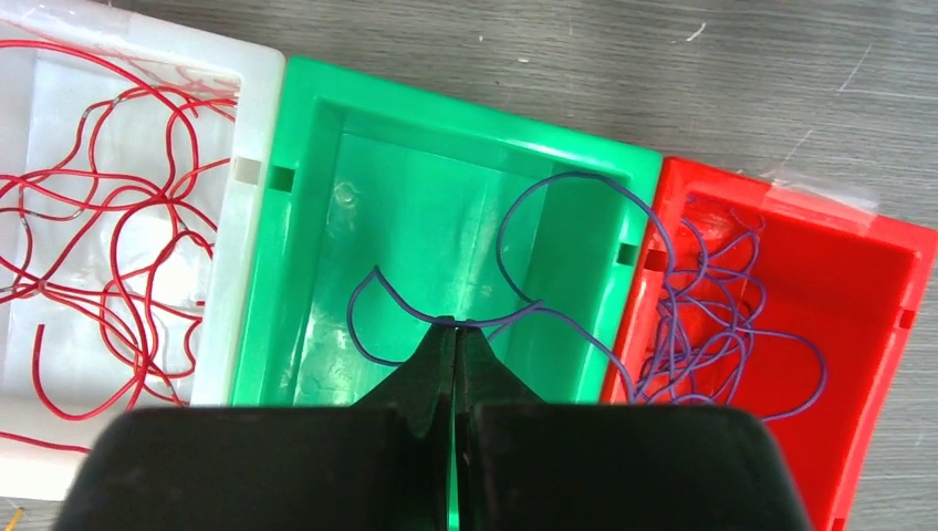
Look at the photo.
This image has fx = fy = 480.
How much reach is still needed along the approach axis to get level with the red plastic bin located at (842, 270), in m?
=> 0.048 meters
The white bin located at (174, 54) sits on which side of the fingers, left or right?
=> left
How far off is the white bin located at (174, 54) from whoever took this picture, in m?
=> 0.130 meters
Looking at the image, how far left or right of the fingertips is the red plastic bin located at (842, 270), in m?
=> right 0.165 meters
